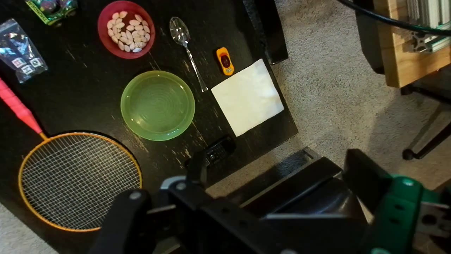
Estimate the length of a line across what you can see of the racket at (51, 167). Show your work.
Actual size ~ 24.0 cm
Edge pixels: (29, 209), (71, 132)
Apparent size = sqrt((71 - 29)**2 + (209 - 132)**2) = 88 px
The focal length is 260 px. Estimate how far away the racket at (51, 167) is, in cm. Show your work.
Distance from the camera = focal length * actual size / apparent size = 260 * 24.0 / 88 = 70.9 cm
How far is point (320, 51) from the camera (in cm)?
117.1
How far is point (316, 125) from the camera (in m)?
1.261
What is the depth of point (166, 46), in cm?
64.8
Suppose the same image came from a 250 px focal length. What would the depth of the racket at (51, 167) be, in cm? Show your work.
Distance from the camera = focal length * actual size / apparent size = 250 * 24.0 / 88 = 68.2 cm
